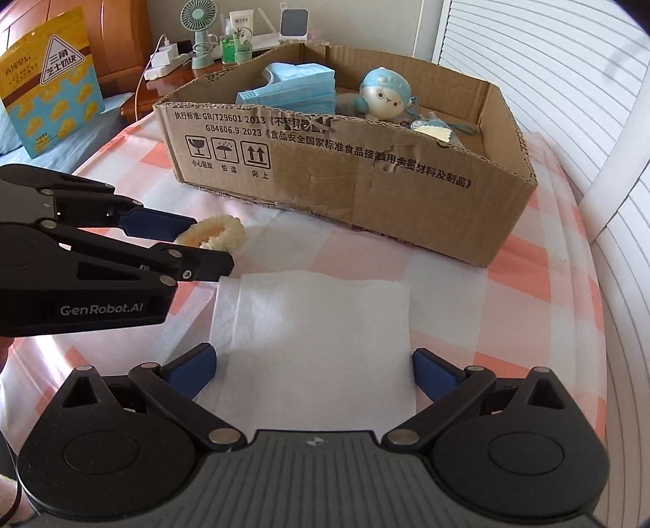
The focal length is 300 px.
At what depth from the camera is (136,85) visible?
1.971 ft

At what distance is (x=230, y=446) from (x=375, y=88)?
0.267 meters

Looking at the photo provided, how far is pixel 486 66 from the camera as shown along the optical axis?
0.465 metres

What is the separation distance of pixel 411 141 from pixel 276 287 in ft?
0.341

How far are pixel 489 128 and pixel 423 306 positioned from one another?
229mm

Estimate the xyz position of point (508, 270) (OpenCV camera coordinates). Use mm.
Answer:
(139, -6, 185)

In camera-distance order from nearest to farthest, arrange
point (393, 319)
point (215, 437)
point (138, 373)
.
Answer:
point (215, 437) → point (138, 373) → point (393, 319)

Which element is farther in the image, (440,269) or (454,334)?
(440,269)

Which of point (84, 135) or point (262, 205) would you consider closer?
point (262, 205)

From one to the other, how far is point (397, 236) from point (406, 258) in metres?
0.016

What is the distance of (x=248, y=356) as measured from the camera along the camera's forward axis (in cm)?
13.8

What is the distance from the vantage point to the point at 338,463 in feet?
0.161

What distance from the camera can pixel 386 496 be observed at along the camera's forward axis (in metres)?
0.040

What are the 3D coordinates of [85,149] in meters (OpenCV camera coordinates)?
(-0.487, -0.275, 0.460)

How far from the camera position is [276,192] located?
0.201 metres

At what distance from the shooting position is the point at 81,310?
0.249ft

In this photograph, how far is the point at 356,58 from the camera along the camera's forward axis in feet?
0.995

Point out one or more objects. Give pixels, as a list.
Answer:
- small green fan (199,24)
